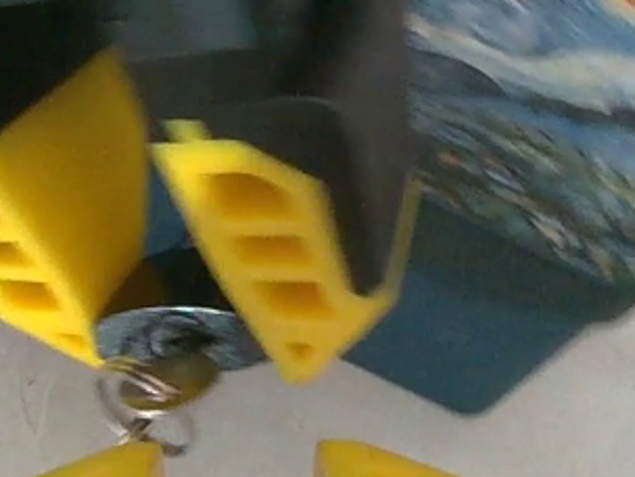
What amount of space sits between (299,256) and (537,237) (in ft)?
0.276

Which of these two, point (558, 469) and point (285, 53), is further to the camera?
point (558, 469)

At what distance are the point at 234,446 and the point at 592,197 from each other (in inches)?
4.08

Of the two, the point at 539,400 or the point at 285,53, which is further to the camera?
the point at 539,400

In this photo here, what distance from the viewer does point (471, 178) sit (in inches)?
7.23

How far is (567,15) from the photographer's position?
230 mm

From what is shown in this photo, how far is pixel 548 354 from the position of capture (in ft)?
0.669

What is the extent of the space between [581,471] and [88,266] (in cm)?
16.3

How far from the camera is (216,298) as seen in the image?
129 millimetres

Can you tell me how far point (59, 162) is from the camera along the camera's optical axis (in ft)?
0.392

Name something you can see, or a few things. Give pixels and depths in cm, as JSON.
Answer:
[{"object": "small padlock", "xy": [174, 335], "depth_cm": 13.5}, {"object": "blue starry-night tin", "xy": [539, 122], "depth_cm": 20.1}, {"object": "brass key", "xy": [163, 383], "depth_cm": 13.9}]

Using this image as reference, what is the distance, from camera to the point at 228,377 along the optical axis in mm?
217

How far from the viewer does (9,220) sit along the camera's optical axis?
114mm

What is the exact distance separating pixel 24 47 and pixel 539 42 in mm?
150

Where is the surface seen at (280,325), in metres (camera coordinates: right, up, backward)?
(-0.006, -0.013, -0.122)

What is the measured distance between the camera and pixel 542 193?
18.8 cm

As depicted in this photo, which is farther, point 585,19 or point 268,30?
point 585,19

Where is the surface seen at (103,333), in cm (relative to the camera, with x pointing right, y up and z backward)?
(-3.6, -1.6, -13.5)
